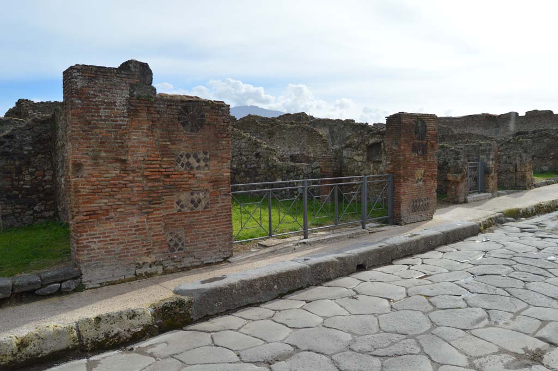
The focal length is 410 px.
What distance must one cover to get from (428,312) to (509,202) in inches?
331

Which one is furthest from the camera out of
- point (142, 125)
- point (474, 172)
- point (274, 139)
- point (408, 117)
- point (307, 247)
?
point (274, 139)

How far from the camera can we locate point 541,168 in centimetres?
2005

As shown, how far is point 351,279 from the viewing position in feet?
17.3

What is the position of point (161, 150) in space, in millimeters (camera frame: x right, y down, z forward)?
(-1478, -439, 5129)

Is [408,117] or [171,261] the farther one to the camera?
[408,117]

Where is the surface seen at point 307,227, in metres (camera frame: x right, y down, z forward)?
(0.48, 0.73, 6.95)

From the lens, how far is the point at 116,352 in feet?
11.5

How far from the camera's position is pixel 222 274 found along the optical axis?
193 inches

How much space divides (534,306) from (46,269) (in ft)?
18.1

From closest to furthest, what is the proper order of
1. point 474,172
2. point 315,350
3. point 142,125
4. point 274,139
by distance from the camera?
point 315,350 < point 142,125 < point 474,172 < point 274,139

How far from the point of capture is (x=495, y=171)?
12406mm

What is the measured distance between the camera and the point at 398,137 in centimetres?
820

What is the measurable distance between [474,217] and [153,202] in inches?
262

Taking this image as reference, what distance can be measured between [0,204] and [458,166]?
10682 millimetres

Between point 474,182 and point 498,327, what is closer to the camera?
point 498,327

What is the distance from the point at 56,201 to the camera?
7.99m

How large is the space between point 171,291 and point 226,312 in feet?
2.13

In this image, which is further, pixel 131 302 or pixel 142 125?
pixel 142 125

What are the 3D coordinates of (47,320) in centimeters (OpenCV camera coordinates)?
(-212, 124, 374)

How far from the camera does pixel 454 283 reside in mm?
4867

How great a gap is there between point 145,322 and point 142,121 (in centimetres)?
242

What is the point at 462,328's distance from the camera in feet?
11.9
